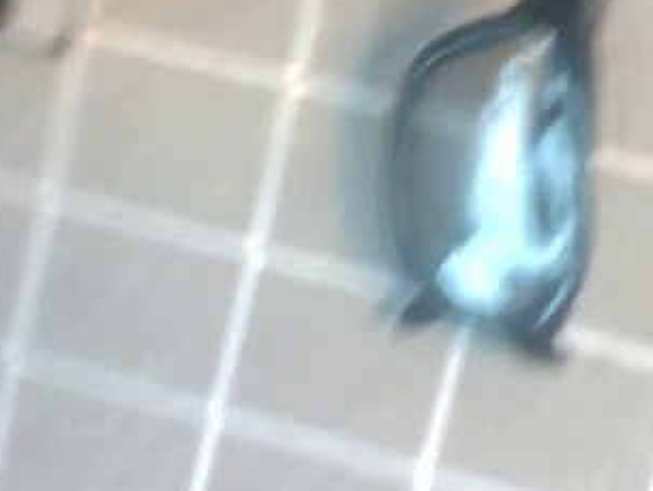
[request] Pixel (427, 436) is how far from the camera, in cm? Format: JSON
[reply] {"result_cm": 28.2}
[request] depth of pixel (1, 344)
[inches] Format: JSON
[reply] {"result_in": 11.6}
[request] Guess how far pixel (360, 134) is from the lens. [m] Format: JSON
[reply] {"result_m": 0.280}
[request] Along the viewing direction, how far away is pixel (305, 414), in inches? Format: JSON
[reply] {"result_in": 11.3}
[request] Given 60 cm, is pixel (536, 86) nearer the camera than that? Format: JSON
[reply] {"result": true}
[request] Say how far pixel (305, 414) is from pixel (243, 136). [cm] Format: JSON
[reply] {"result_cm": 6.3}
